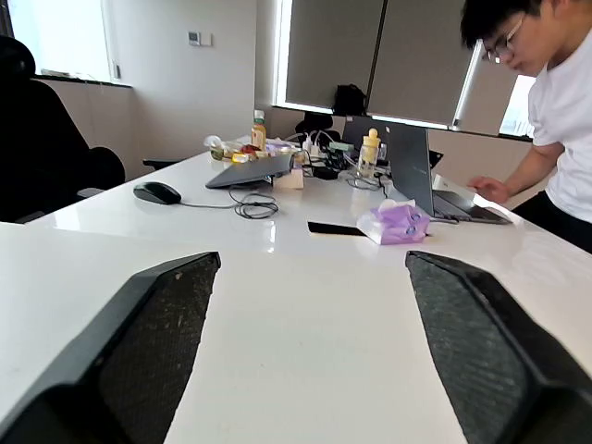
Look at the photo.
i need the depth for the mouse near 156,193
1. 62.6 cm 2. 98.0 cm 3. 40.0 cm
1.
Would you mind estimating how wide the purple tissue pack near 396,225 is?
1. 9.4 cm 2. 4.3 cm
1.
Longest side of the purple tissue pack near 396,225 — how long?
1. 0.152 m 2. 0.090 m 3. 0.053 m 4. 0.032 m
1.
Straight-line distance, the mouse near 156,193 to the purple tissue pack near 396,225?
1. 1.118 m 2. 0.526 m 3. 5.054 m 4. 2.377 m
2.
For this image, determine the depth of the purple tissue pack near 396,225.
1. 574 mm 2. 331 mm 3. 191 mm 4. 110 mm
1.
